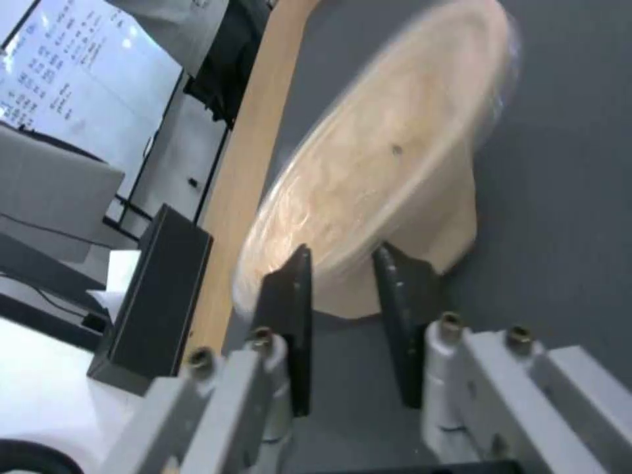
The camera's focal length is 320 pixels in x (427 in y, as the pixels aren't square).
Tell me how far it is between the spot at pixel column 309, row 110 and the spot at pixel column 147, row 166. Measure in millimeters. Close to 2523 mm.
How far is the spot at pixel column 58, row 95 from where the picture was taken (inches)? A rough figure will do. Approximately 79 in.
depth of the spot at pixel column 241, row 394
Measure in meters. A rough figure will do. That's 0.08 m.
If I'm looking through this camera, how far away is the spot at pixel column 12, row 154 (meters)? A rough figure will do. The camera is 1.13 m from the spot at pixel column 12, row 154.
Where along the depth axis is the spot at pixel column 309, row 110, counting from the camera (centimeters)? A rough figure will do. About 44 cm from the camera.
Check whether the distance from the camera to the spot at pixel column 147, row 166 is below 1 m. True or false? false
